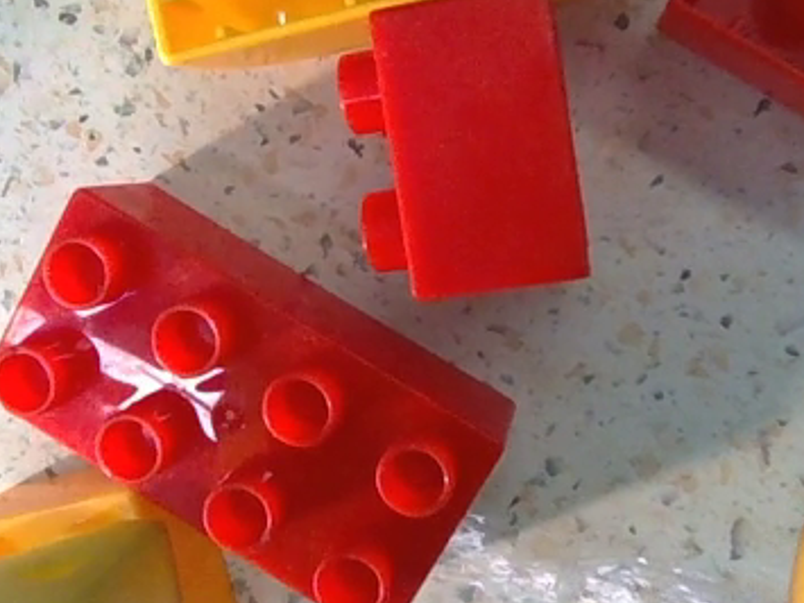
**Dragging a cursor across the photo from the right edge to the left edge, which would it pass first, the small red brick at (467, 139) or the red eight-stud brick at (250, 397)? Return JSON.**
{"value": "the small red brick"}

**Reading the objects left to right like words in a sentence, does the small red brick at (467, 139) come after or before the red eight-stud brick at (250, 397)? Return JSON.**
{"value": "after"}

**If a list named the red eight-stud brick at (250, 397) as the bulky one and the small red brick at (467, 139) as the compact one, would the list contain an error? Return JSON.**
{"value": "no"}

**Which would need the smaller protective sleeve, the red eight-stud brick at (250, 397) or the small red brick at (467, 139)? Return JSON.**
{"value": "the small red brick"}

